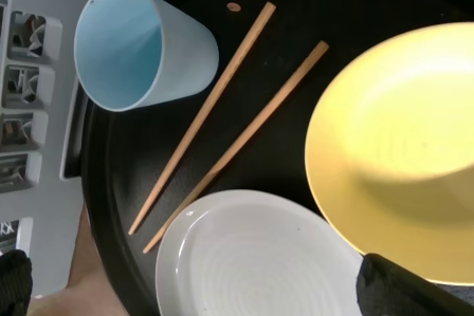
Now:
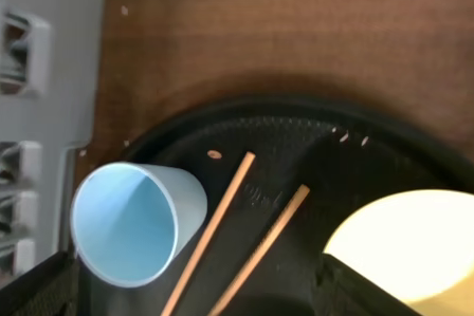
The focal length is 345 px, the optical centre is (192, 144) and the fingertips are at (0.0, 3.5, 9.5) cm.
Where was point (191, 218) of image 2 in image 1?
[198, 74]
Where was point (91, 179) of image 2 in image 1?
[93, 0]
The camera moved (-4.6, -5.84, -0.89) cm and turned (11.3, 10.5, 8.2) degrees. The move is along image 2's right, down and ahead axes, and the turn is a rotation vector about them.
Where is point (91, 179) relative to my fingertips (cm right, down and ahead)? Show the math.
Same point in image 1: (93, 0)
Lens distortion: small
Without the rotation = (93, 0) rotated by (-11.3, -10.5, -8.2) degrees = (12, 87)
Parallax in y = 87 - 179 = -92 px
Pixels from centre = 87 - 144 = -57 px
Depth = (focal length * move down - pixels from centre * move ahead) / parallax = (345 * (-5.84) - (-57) * (-0.89)) / (-92) = (-2014.8 - 50.73) / (-92) = -2065.53 / (-92) = 22.5 cm
Right of the camera = (x - centre x) * depth / focal length = (91 - 192) * 22.5 / 345 = -6.6 cm
Down from the camera = (y - centre y) * depth / focal length = (179 - 144) * 22.5 / 345 = 2.3 cm
Offset = (right, down, depth) - fingertips = (-6.6, 2.3, 22.5) - (0.0, 3.5, 9.5) = (-6.6, -1.2, 13.0) cm
Between the fingers? no
